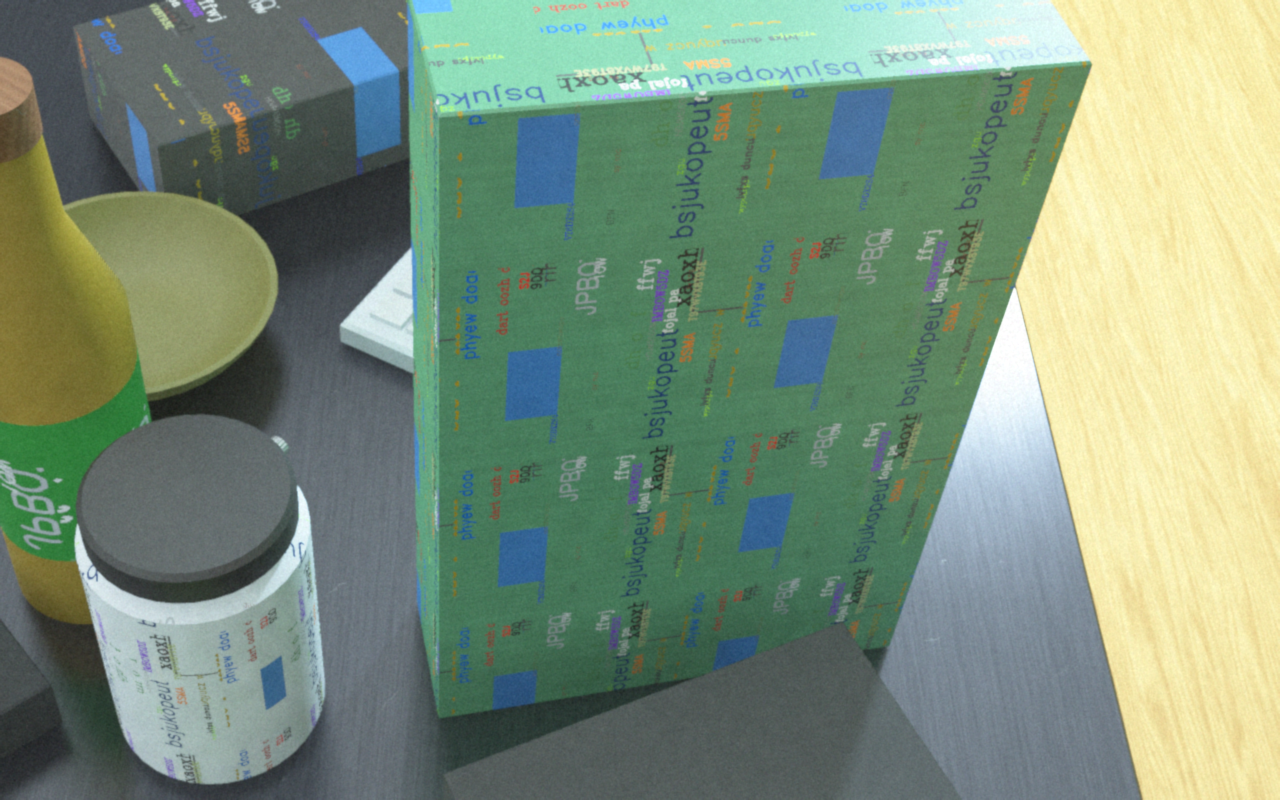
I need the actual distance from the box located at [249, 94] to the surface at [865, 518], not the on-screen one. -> ~14.3 in.
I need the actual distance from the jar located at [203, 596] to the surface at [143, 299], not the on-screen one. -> ~10.7 in.
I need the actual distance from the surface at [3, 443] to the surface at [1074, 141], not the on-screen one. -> ~74.9 in.
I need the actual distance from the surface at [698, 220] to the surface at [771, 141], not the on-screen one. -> ~1.2 in.
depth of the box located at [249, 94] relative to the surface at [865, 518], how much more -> ~7.0 in.
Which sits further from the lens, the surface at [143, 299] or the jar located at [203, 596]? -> The surface at [143, 299].
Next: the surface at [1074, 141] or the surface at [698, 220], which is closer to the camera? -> The surface at [698, 220].
